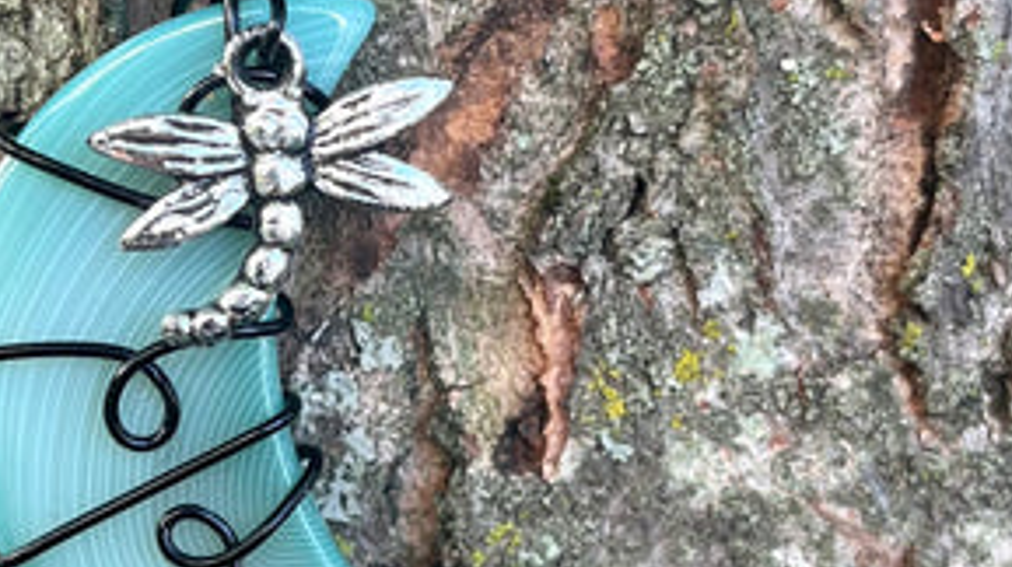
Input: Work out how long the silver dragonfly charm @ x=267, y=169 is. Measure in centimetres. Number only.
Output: 1.8
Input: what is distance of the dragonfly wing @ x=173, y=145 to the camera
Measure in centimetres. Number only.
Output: 14.1
